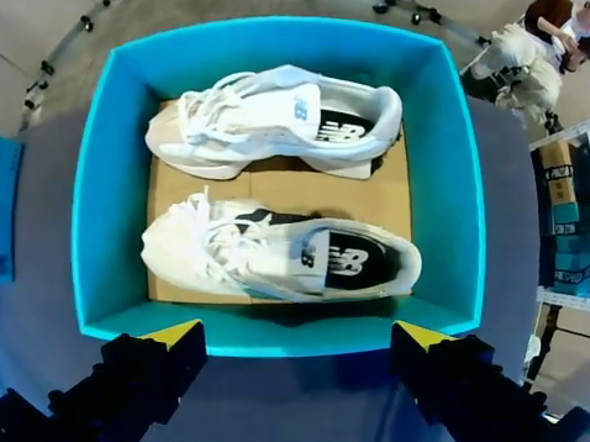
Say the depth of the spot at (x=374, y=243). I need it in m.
0.27 meters from the camera.

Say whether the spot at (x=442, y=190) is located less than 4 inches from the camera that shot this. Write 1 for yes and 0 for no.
0

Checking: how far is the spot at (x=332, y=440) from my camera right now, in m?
I'd estimate 0.29 meters.

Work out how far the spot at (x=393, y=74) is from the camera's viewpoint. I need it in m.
It's about 0.28 meters away.

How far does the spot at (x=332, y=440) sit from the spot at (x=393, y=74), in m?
Looks like 0.53 meters.

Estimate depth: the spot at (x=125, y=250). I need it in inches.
I'd estimate 10 inches.

